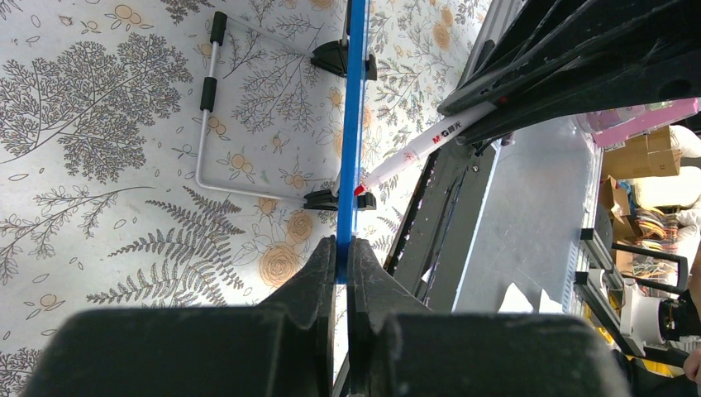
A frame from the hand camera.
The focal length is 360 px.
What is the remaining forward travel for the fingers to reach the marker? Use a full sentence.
Along where the gripper points, the separation between its tips and the marker is 5.0 cm.

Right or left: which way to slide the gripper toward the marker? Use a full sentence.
In the photo, the marker is found to the right of the gripper.

